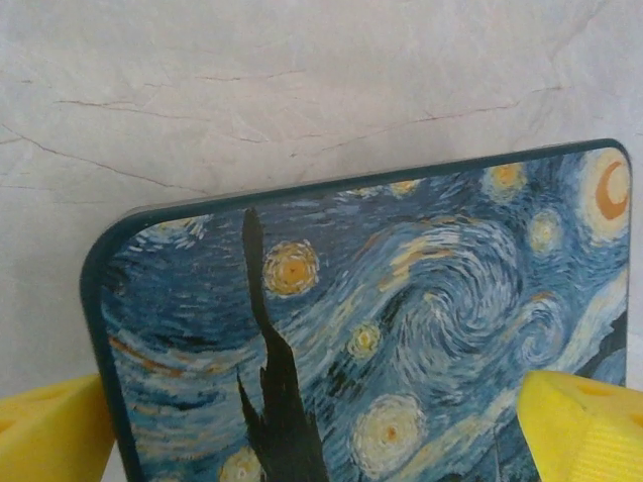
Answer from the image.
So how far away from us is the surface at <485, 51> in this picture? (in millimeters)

Approximately 203 mm.

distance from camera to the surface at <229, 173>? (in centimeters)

Approximately 15.2 cm.

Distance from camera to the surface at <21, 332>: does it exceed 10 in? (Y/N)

N.

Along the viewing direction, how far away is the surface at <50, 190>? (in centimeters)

Approximately 12.7 cm.

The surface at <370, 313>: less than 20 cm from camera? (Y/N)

Y.

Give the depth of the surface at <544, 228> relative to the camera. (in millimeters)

Approximately 122 mm.

